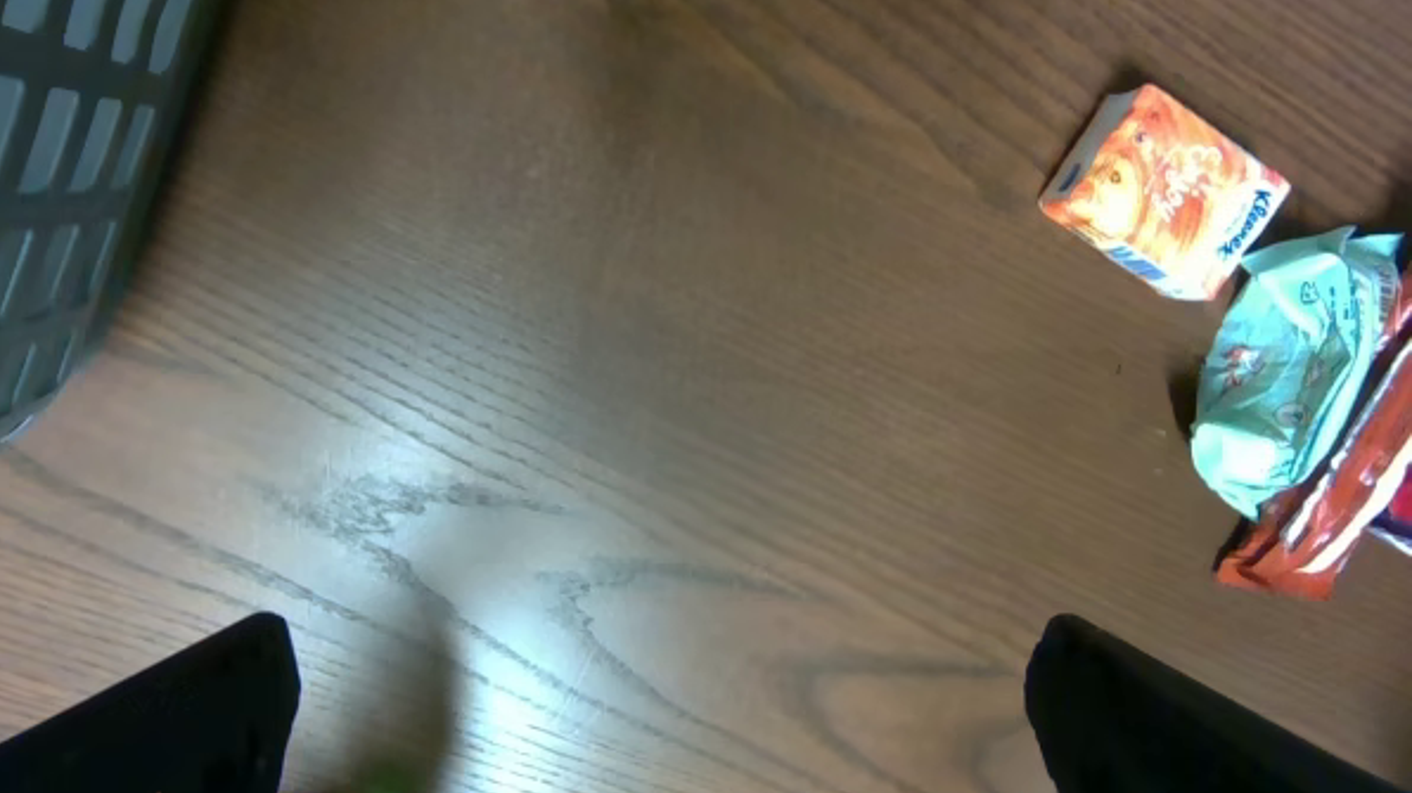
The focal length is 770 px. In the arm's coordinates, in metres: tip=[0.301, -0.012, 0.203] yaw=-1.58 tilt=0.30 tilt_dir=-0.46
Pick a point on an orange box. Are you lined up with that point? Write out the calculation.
Orange box: at (1162, 192)
Where the gripper would land: (583, 368)
Error right in the image ~ 0.214 m
Error up in the image ~ 0.071 m
Image right, in the arm's axes = (cos(yaw), sin(yaw)) = (cos(-1.58), sin(-1.58)) = (-0.009, -1.000)
Image up, in the arm's axes = (-sin(yaw), cos(yaw)) = (1.000, -0.009)
Move = error right * image right + error up * image up = 0.214 * (-0.009, -1.000) + 0.071 * (1.000, -0.009) = (0.069, -0.215) m
New position = tip + move = (0.301, -0.012) + (0.069, -0.215) = (0.370, -0.227) m
Distance to move = sqrt(0.069**2 + (-0.215)**2) = 0.226 m
Lined up (within 0.02 m)? 0.226 >= 0.02, so no
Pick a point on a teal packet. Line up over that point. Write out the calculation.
Teal packet: at (1299, 344)
Where the gripper would land: (583, 368)
Error right in the image ~ 0.282 m
Error up in the image ~ 0.014 m
Image right, in the arm's axes = (cos(yaw), sin(yaw)) = (cos(-1.58), sin(-1.58)) = (-0.009, -1.000)
Image up, in the arm's axes = (-sin(yaw), cos(yaw)) = (1.000, -0.009)
Move = error right * image right + error up * image up = 0.282 * (-0.009, -1.000) + 0.014 * (1.000, -0.009) = (0.011, -0.282) m
New position = tip + move = (0.301, -0.012) + (0.011, -0.282) = (0.312, -0.294) m
Distance to move = sqrt(0.011**2 + (-0.282)**2) = 0.282 m
Lined up to begin with (within 0.02 m)? 0.282 >= 0.02, so no
